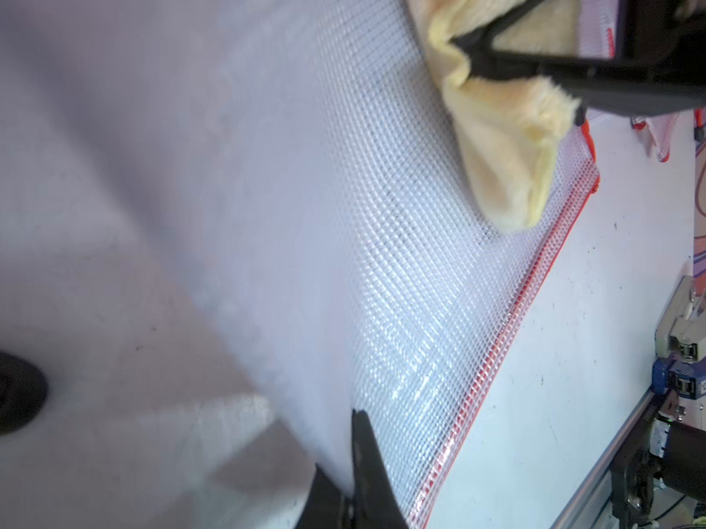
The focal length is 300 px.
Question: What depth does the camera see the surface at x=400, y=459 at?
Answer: 12.5 centimeters

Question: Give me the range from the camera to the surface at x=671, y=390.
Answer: 34.4 centimeters

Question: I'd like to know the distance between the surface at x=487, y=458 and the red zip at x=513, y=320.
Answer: 7.2 centimeters

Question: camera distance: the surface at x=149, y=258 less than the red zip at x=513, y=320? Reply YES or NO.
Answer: YES

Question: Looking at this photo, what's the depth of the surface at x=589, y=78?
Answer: 9.9 centimeters

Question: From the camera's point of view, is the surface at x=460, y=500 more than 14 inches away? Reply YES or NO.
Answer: NO

